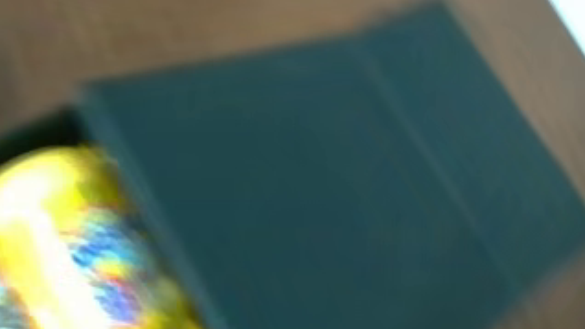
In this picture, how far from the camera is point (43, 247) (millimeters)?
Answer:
253 millimeters
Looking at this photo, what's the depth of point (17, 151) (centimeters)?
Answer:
28.2 centimeters
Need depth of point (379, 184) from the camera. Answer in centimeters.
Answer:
33.4 centimeters
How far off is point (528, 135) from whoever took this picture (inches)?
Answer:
15.2 inches
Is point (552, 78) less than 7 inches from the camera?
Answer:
No
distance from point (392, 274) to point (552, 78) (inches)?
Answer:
7.8 inches
